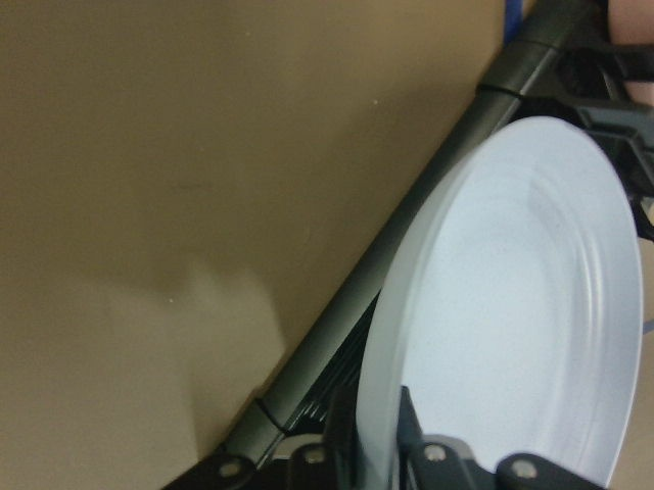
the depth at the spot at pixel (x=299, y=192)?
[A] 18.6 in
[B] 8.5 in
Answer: [B] 8.5 in
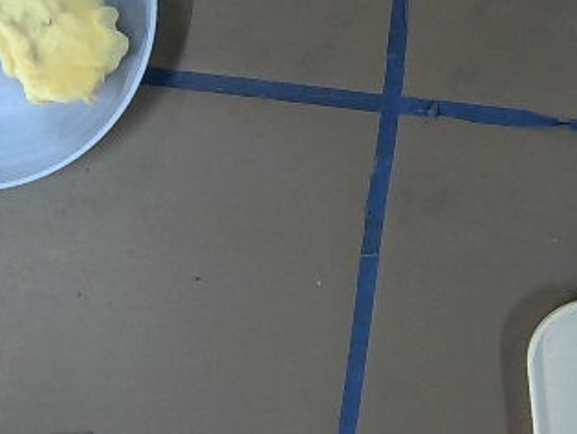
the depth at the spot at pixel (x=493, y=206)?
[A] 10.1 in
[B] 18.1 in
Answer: [B] 18.1 in
